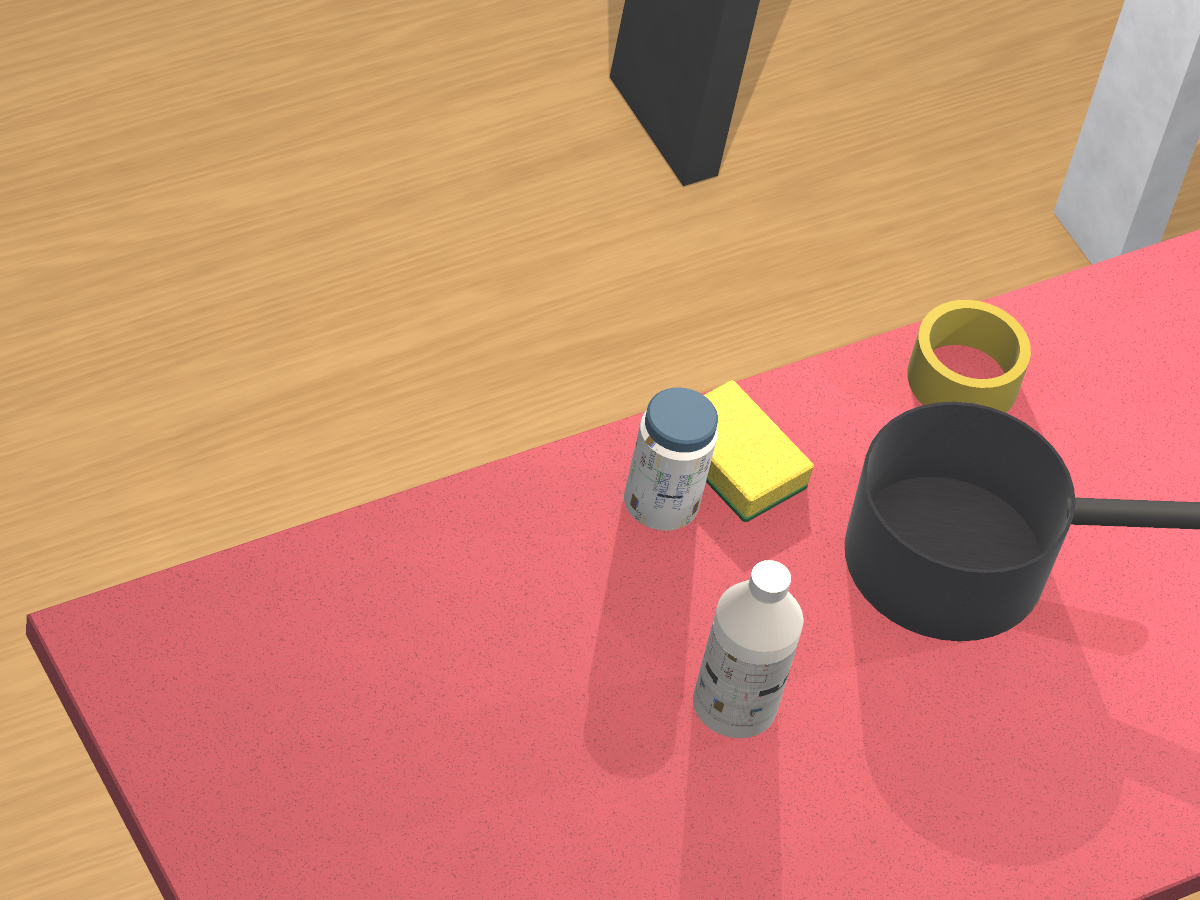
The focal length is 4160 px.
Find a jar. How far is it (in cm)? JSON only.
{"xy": [671, 459], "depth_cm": 325.0}
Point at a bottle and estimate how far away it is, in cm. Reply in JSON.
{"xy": [749, 653], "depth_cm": 312.6}
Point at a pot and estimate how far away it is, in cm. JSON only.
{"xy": [971, 520], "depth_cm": 337.3}
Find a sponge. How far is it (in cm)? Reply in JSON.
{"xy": [752, 456], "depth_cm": 334.7}
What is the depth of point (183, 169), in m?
4.75
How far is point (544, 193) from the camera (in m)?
4.80
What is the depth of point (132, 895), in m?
4.14
